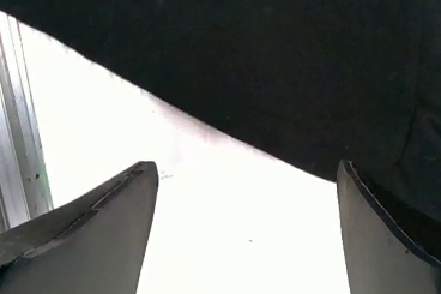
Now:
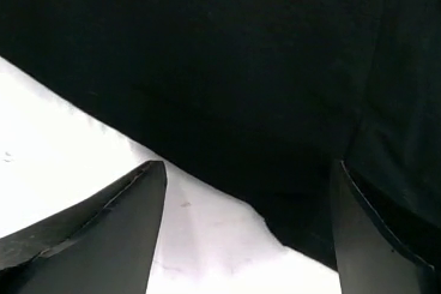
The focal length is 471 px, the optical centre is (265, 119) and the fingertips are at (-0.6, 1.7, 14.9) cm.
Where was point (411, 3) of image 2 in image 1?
[438, 26]
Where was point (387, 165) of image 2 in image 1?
[437, 141]
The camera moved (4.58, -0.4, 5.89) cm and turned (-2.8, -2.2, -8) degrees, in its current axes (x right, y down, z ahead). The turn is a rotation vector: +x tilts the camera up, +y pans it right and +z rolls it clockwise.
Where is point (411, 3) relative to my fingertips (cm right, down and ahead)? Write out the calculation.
Same point in image 1: (438, 26)
Lens distortion: small
With the camera's turn undone = (438, 26) rotated by (2.8, 2.2, 8) degrees = (474, 27)
Shift in x = 474 - 411 = 63 px
Pixels from centre = 474 - 265 = 209 px
Depth = (focal length * move right - pixels from centre * move ahead) / shift = (471 * 4.58 - 209 * 5.89) / 63 = (2157.18 - 1231.01) / 63 = 926.17 / 63 = 14.7 cm
Right of the camera = (x - centre x) * depth / focal length = (411 - 265) * 14.7 / 471 = 4.6 cm
Down from the camera = (y - centre y) * depth / focal length = (3 - 119) * 14.7 / 471 = -3.6 cm
Offset = (right, down, depth) - fingertips = (4.6, -3.6, 14.7) - (-0.6, 1.7, 14.9) = (5.2, -5.3, -0.2) cm
Between the fingers? no
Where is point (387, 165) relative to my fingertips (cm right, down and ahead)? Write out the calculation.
Same point in image 1: (437, 141)
Lens distortion: small
With the camera's turn undone = (437, 141) rotated by (2.8, 2.2, 8) degrees = (454, 143)
Shift in x = 454 - 387 = 67 px
Pixels from centre = 454 - 265 = 189 px
Depth = (focal length * move right - pixels from centre * move ahead) / shift = (471 * 4.58 - 189 * 5.89) / 67 = (2157.18 - 1113.21) / 67 = 1043.97 / 67 = 15.6 cm
Right of the camera = (x - centre x) * depth / focal length = (387 - 265) * 15.6 / 471 = 4.0 cm
Down from the camera = (y - centre y) * depth / focal length = (165 - 119) * 15.6 / 471 = 1.5 cm
Offset = (right, down, depth) - fingertips = (4.0, 1.5, 15.6) - (-0.6, 1.7, 14.9) = (4.6, -0.2, 0.7) cm
Between the fingers? maybe
